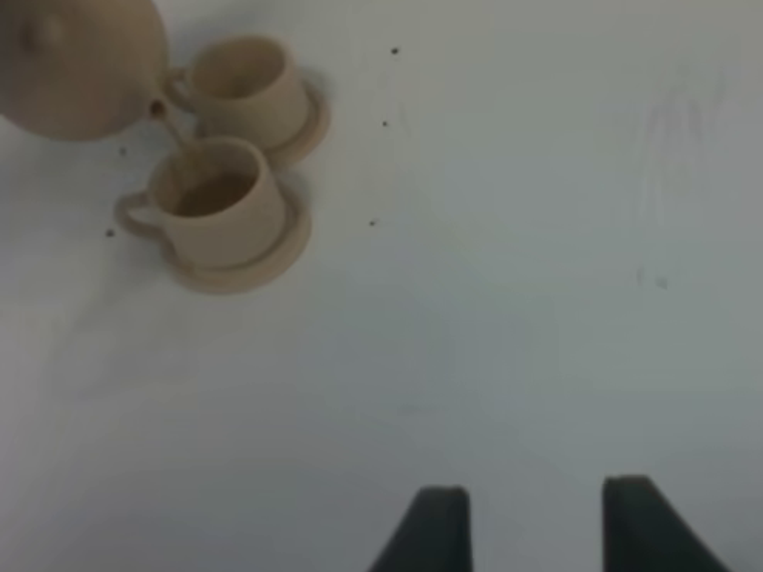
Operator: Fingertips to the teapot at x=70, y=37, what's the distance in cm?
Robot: 34.7
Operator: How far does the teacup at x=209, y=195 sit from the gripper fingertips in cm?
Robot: 37.6
